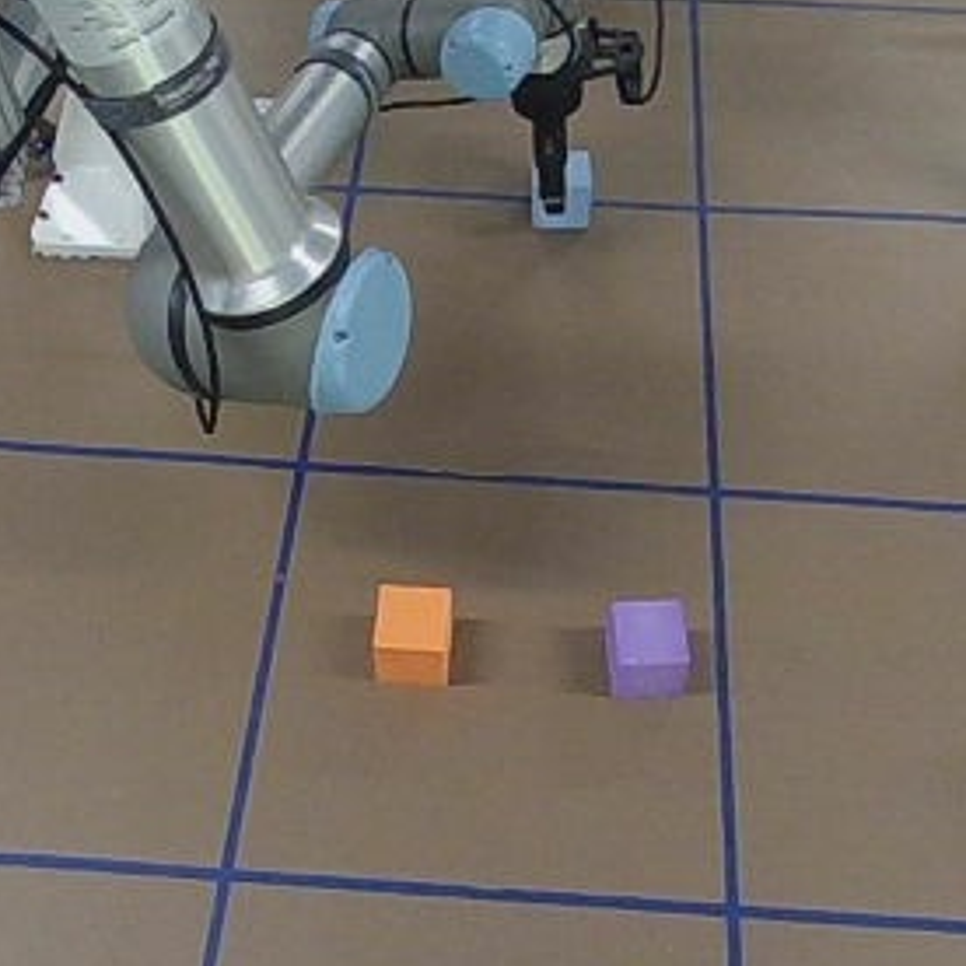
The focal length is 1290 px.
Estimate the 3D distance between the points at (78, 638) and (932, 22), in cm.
129.7
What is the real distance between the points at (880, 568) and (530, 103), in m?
0.569
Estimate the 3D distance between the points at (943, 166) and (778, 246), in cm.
24.9
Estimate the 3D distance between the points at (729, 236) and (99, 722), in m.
0.846
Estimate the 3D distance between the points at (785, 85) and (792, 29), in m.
0.118
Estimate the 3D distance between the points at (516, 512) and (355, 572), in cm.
16.3
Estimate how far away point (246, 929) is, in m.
0.997
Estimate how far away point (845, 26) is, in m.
1.657
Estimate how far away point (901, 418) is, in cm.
128.7
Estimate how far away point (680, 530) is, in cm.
120.8
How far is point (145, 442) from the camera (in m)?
1.264
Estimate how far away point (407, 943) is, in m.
0.986
